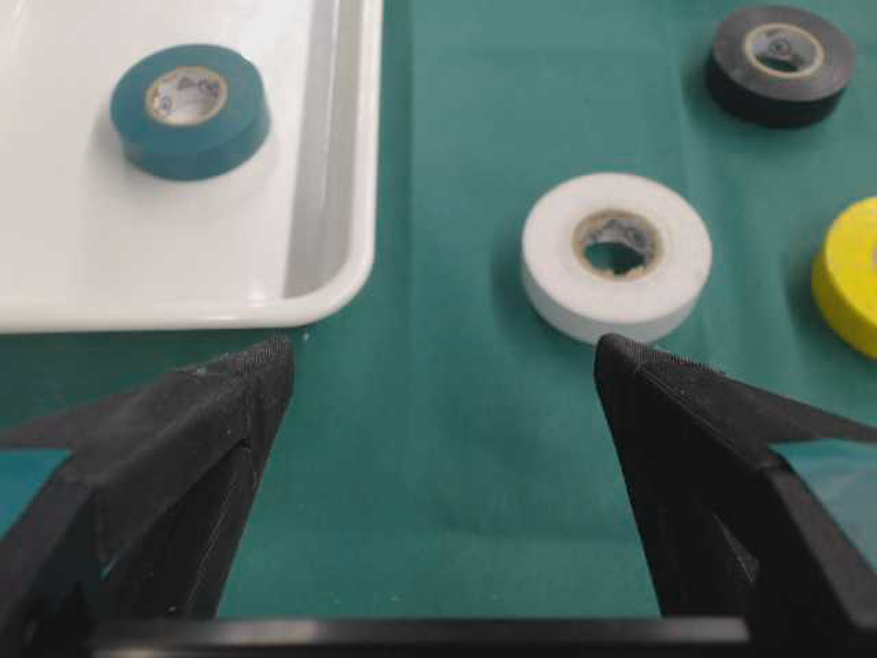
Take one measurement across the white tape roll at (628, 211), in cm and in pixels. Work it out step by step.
True span ≈ 7.5 cm
Edges: (522, 258), (710, 258)
Apparent span = 710 − 522 = 188 px
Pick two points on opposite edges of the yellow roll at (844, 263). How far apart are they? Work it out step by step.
True span ≈ 5.4 cm
Edges: (844, 211), (844, 339)
Apparent span = 339 − 211 = 128 px
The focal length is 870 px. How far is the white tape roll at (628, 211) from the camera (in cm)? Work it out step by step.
Depth = focal length × true span / apparent span = 870 × 7.5 / 188 = 34.7 cm
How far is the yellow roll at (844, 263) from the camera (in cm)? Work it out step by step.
Depth = focal length × true span / apparent span = 870 × 5.4 / 128 = 36.7 cm
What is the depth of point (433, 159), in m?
0.406
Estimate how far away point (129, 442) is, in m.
0.106
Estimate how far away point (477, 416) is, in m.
0.337
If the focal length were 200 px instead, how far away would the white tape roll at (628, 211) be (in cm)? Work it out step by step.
Depth = focal length × true span / apparent span = 200 × 7.5 / 188 = 8.0 cm
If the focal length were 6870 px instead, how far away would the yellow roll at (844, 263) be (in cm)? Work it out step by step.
Depth = focal length × true span / apparent span = 6870 × 5.4 / 128 = 289.8 cm
